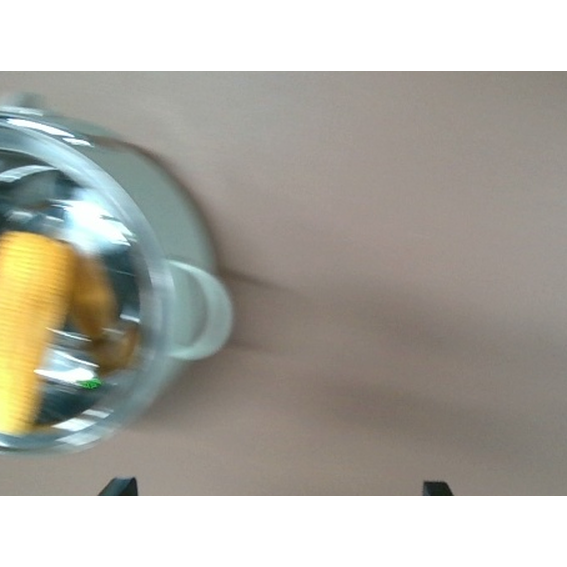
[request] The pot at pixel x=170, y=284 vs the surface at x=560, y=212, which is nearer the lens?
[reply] The nearer one is the pot at pixel x=170, y=284.
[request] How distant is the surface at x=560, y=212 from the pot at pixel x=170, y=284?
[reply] About 34.6 cm apart.
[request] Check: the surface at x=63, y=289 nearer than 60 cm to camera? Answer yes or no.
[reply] Yes.
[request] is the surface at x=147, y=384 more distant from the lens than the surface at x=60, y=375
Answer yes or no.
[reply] No.
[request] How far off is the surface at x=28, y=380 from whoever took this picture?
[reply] It's about 38.0 cm away.
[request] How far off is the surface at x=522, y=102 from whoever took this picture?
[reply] Maybe 41.3 cm.
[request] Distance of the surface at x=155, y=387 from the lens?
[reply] I'd say 37.1 cm.
